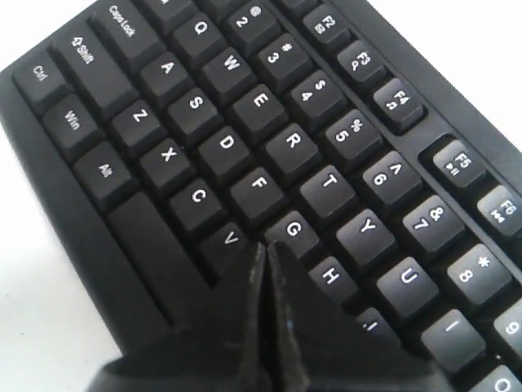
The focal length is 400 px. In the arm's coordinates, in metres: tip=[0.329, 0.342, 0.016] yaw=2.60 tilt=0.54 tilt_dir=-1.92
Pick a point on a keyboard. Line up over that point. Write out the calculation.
Keyboard: at (245, 107)
Where the gripper would land: (267, 289)
Error right in the picture ~ -0.009 m
Error up in the picture ~ 0.062 m
Picture right, in the arm's axes = (cos(yaw), sin(yaw)) = (cos(2.60), sin(2.60)) = (-0.857, 0.516)
Picture up, in the arm's axes = (-sin(yaw), cos(yaw)) = (-0.516, -0.857)
Move = error right * picture right + error up * picture up = -0.009 * (-0.857, 0.516) + 0.062 * (-0.516, -0.857) = (-0.024, -0.058) m
Goal = tip + move = (0.329, 0.342) + (-0.024, -0.058) = (0.305, 0.284) m
Length of the move = sqrt((-0.024)**2 + (-0.058)**2) = 0.063 m
Lined up before the move (within 0.02 m)? 0.063 >= 0.02, so no
